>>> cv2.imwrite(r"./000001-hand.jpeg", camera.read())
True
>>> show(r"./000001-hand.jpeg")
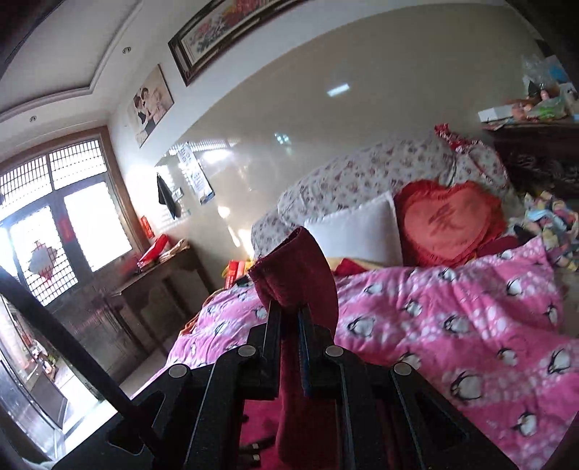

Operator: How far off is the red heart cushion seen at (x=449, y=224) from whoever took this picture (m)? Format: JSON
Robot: {"result_m": 0.584}
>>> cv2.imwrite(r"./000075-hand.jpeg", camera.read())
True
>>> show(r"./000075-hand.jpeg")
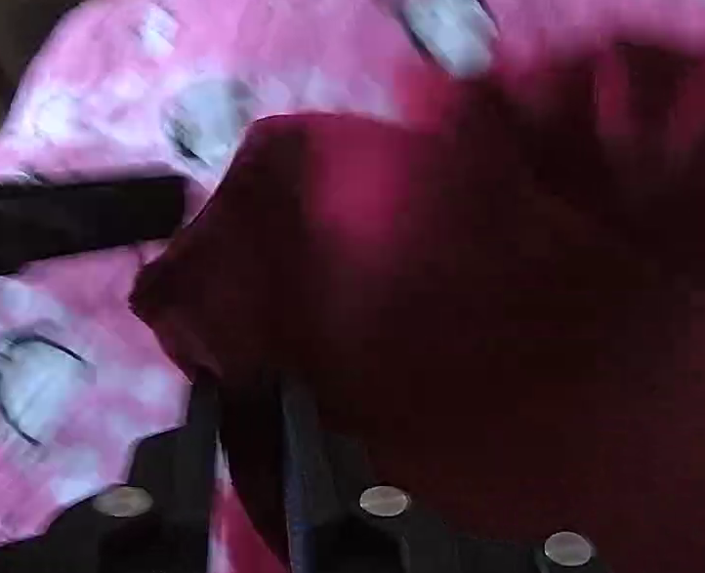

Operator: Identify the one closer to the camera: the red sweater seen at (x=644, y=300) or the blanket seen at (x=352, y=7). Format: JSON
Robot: {"result": "red sweater"}
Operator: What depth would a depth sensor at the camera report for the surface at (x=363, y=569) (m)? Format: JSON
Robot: {"result_m": 0.074}
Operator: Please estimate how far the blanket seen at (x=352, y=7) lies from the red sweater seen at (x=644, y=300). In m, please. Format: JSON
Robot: {"result_m": 0.154}
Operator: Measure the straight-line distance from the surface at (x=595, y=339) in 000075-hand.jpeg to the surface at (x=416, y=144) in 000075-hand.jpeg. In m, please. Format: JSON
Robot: {"result_m": 0.063}
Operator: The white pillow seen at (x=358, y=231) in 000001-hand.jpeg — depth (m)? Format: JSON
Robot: {"result_m": 0.786}
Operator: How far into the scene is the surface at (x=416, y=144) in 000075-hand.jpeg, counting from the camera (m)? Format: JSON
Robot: {"result_m": 0.144}
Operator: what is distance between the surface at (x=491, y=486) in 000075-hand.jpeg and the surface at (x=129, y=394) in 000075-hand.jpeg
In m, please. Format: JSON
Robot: {"result_m": 0.133}
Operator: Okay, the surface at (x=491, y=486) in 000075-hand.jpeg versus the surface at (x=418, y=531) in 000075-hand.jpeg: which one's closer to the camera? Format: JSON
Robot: {"result": "surface at (x=418, y=531) in 000075-hand.jpeg"}
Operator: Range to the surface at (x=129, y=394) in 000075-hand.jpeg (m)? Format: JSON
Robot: {"result_m": 0.198}
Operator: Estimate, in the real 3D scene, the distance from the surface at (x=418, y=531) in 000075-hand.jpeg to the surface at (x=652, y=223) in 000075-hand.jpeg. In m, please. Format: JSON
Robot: {"result_m": 0.109}
